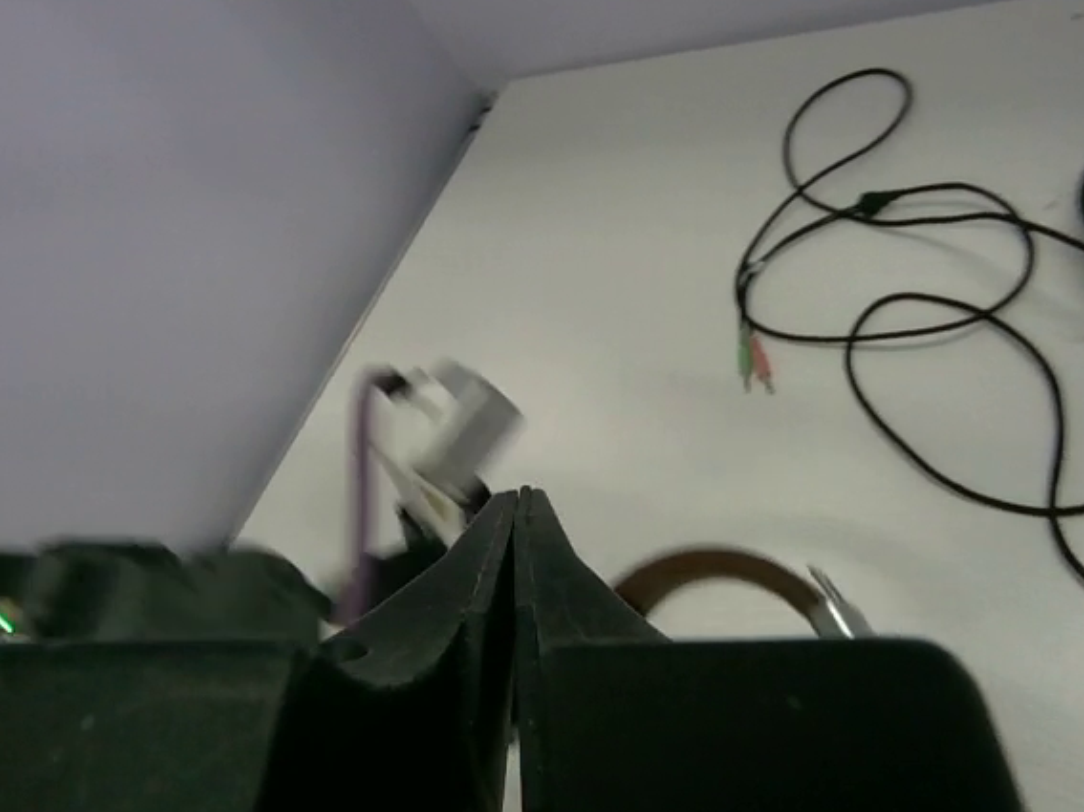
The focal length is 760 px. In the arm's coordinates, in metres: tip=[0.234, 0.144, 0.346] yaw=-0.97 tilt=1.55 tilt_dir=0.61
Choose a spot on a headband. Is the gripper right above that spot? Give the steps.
Headband: pixel (715, 572)
Going straight down, the gripper lands at: (910, 790)
Offset right in the image ≈ -0.078 m
Offset up in the image ≈ 0.135 m
Image right, in the arm's axes = (cos(yaw), sin(yaw)) = (cos(-0.97), sin(-0.97)) = (0.565, -0.825)
Image up, in the arm's axes = (-sin(yaw), cos(yaw)) = (0.825, 0.565)
Move = offset right × image right + offset up × image up = -0.078 × (0.565, -0.825) + 0.135 × (0.825, 0.565) = (0.067, 0.141) m
Goal = tip + move = (0.234, 0.144) + (0.067, 0.141) = (0.301, 0.285) m
Length of the move = √(0.067² + 0.141²) = 0.156 m
Lined up (within 0.02 m)? 0.156 ≥ 0.02, so no
